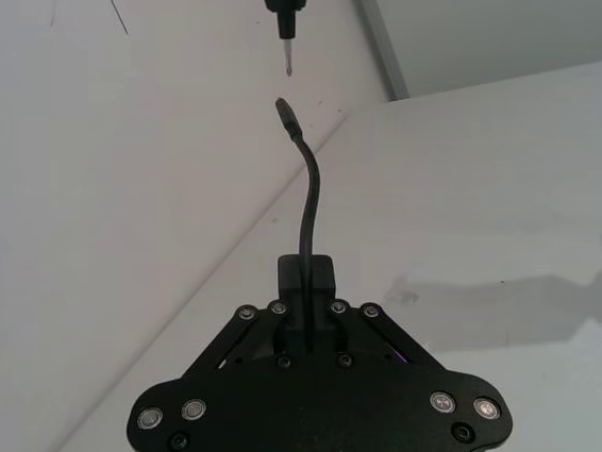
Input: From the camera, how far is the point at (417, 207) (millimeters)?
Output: 544
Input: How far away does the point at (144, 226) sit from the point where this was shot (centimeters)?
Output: 48.1
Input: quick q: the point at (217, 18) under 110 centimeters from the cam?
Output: yes
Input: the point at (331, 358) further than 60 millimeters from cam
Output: yes
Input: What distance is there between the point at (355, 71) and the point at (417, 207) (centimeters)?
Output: 48.7
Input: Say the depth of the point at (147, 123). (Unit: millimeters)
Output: 489
